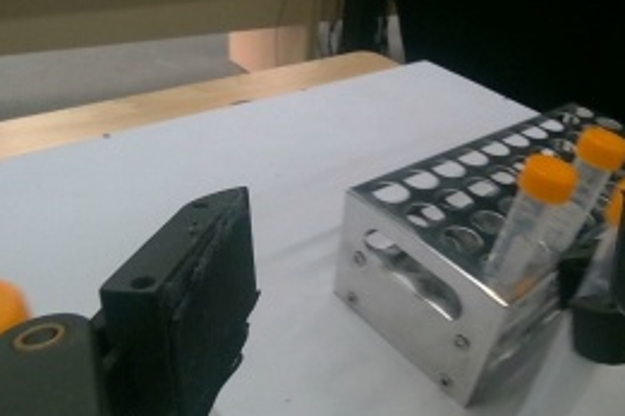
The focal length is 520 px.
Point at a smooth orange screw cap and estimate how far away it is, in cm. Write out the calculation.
Position in the image: (547, 178)
Edge pixels: (525, 167), (572, 191)
Size in the image = sqrt((572 - 525)^2 + (191 - 167)^2) = 53 px
True size: about 2.0 cm
Distance from the camera = focal length * true size / size in the image = 520 * 2.0 / 53 = 19.6 cm
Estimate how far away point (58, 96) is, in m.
1.816
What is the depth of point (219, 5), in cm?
158.4
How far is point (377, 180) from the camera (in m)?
0.276
